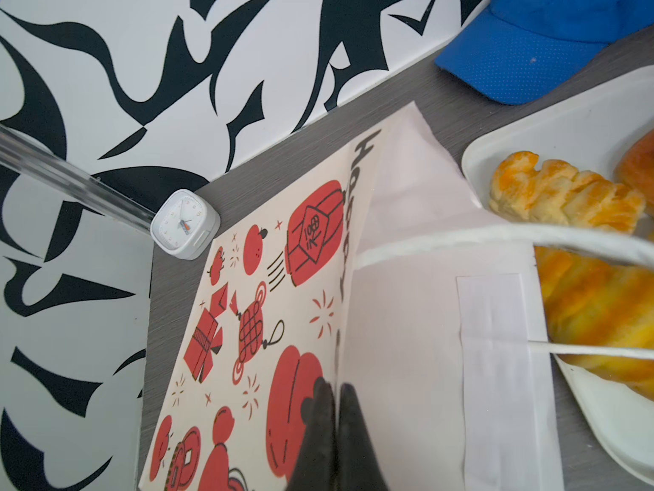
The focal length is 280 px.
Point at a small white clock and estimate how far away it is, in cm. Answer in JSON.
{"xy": [185, 224], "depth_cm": 44.7}
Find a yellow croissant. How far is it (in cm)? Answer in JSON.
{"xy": [561, 195], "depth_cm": 24.2}
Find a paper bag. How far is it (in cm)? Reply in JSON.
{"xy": [295, 319], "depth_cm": 12.8}
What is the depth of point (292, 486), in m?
0.058
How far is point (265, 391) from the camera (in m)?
0.132
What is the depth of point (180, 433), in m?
0.185
